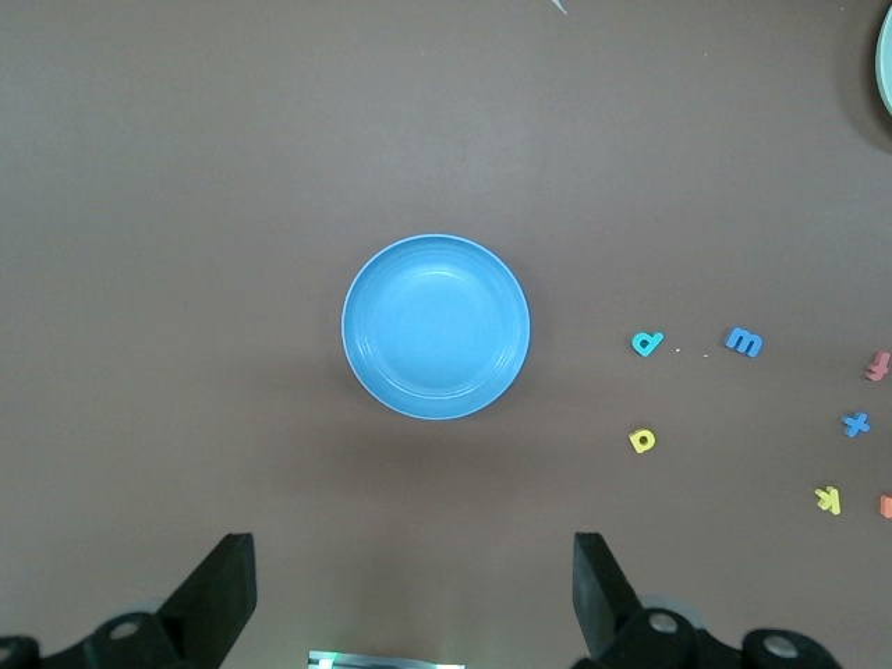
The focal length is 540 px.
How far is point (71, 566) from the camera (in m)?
0.641
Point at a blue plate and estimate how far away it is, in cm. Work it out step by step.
Position in the image: (435, 324)
Edge pixels: (342, 326), (528, 326)
Size in pixels = 528 - 342 = 186 px
Real size ~ 19.6 cm
Distance = focal length * real size / size in pixels = 540 * 19.6 / 186 = 56.9 cm
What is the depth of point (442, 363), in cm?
59.1
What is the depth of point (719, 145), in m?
0.557
